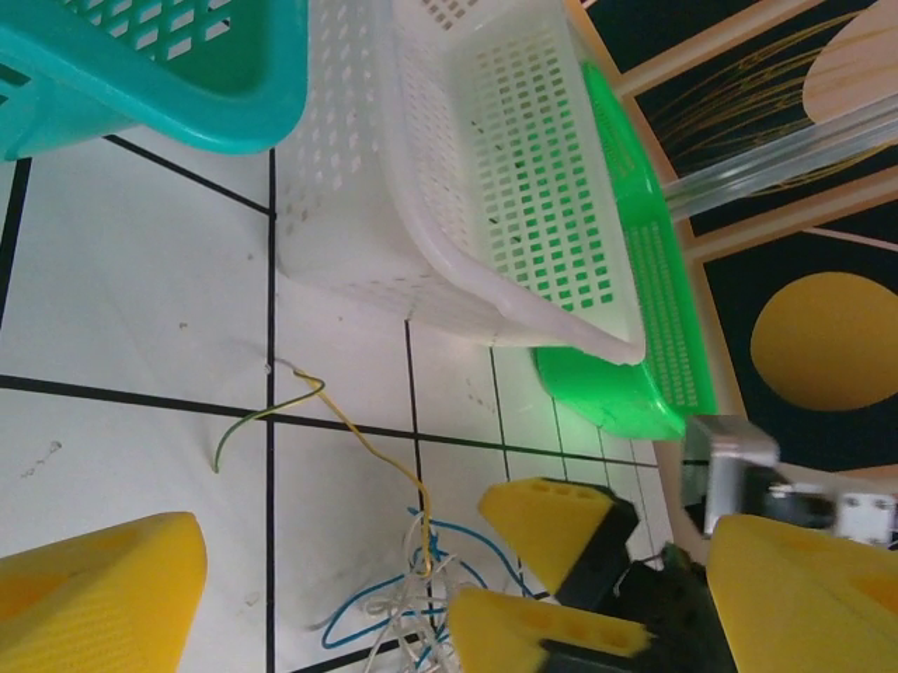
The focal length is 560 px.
### Does the teal basket at column 204, row 70 have to be shifted right or left in the frame to come in line with the gripper?
Right.

### What depth direction, closer to the camera or farther from it, takes the teal basket at column 204, row 70 to the white basket at column 446, row 199?
Farther.

### in the frame, does the teal basket at column 204, row 70 sit left or right of the green basket at column 643, row 400?
Left.

### Can you tell me whether the gripper should move up or down in the image to get away from the teal basket at column 204, row 70?
Down.

### Image question: is the white basket at column 446, row 199 up or down from the green basket at column 643, row 400?
Up.

### The white basket at column 446, row 199 is where the teal basket at column 204, row 70 has to end up. Which way does it move, left or right?
Right.

### Which is it for the teal basket at column 204, row 70 to reach the green basket at column 643, row 400: farther from the camera, or closer to it?
Farther.

